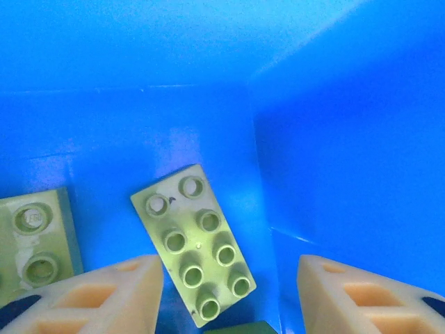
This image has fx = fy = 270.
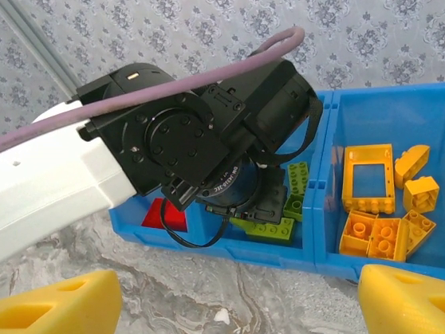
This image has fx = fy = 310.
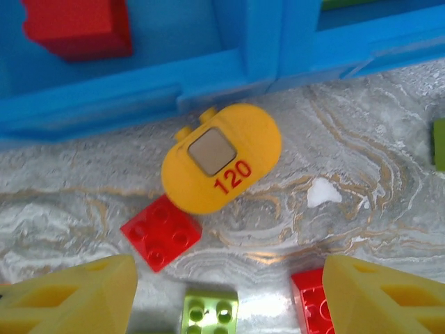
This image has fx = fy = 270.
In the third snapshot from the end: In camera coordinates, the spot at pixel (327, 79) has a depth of 8.6 centimeters.
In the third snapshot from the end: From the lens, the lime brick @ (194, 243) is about 11.2 centimeters away.
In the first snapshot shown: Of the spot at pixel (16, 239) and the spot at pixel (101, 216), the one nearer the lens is the spot at pixel (16, 239).
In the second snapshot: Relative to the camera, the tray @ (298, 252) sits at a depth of 35.5 centimeters.
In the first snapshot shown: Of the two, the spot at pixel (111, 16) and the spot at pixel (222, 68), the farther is the spot at pixel (222, 68).
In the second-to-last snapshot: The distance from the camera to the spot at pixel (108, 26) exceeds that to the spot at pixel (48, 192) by 49.4 centimeters.
